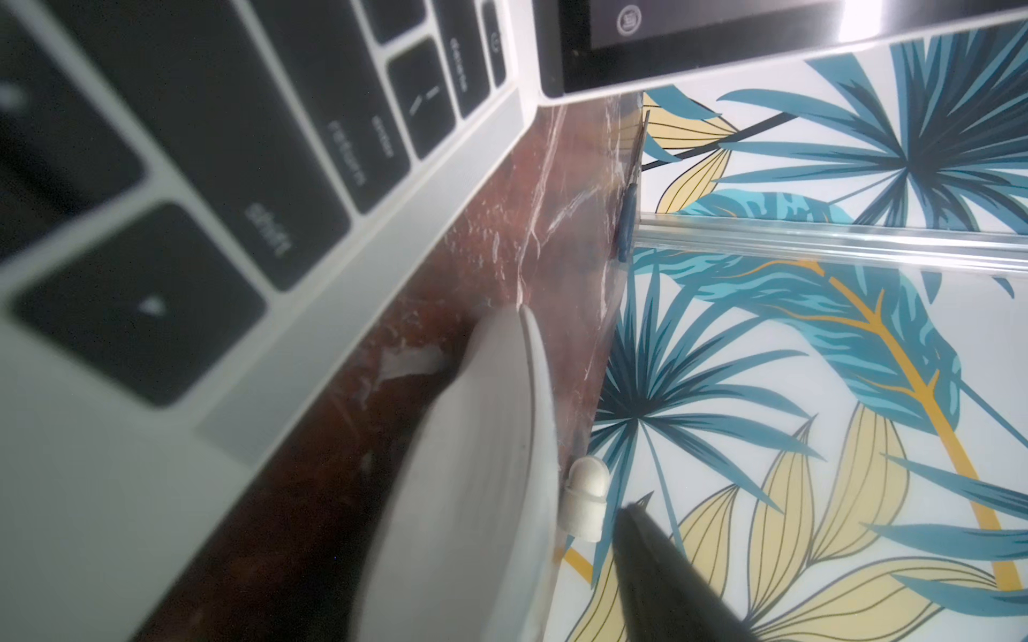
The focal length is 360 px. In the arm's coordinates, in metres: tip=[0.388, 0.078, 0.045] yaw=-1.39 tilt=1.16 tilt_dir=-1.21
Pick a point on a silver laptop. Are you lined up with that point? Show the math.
Silver laptop: at (138, 500)
Spot straight below the gripper: (446, 498)
Gap right in the picture ≈ -0.056 m
Gap up in the picture ≈ 0.045 m
Picture right, in the arm's axes = (cos(yaw), sin(yaw)) = (cos(-1.39), sin(-1.39)) = (0.180, -0.984)
Picture up, in the arm's axes = (-sin(yaw), cos(yaw)) = (0.984, 0.180)
Move = gap right × picture right + gap up × picture up = -0.056 × (0.180, -0.984) + 0.045 × (0.984, 0.180) = (0.034, 0.063) m
Goal = tip + move = (0.388, 0.078) + (0.034, 0.063) = (0.422, 0.141) m
Distance to move = √(0.034² + 0.063²) = 0.072 m
Lined up (within 0.02 m)? 0.072 ≥ 0.02, so no
